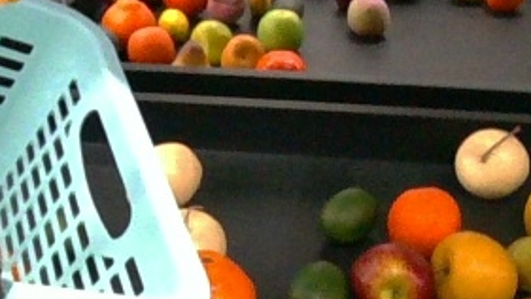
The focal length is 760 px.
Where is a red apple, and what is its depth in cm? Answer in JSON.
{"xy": [392, 275], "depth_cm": 73.4}
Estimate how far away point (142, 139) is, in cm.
46.5
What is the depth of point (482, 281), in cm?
73.4
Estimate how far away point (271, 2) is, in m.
1.819
